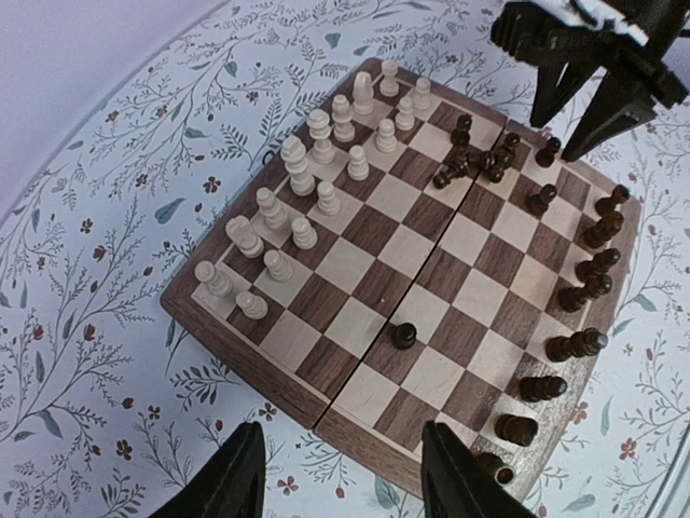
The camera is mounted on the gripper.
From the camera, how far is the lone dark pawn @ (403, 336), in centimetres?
approx. 20.4 cm
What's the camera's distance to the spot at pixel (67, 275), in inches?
approx. 11.2 in
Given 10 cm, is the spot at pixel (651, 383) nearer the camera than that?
no
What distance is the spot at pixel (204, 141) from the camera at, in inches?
approx. 12.8 in
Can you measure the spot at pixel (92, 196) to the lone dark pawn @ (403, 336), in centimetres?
approx. 32.9 cm
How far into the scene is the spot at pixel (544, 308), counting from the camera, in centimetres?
approx. 22.2 cm
